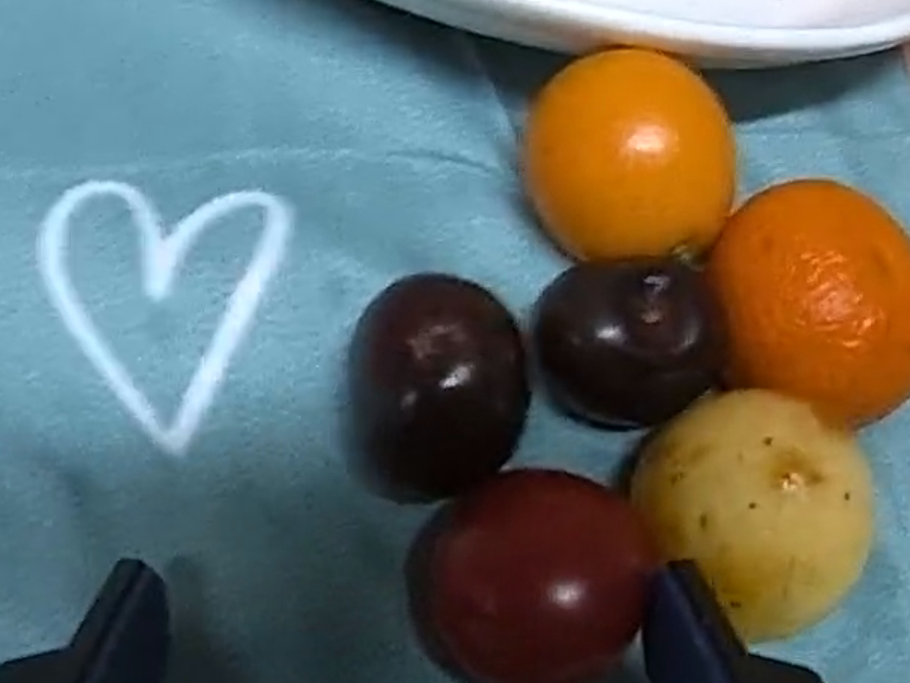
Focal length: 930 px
With the camera turned upside down around its lens axis, which side of the dark fruit at [436, 354] would the white heart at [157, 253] be on, left or right?
[A] right
[B] left
Answer:
[A] right
Which way should the white heart slide to get farther from the centre of the photo, right or left?
[A] left
[B] right
Answer:
[A] left
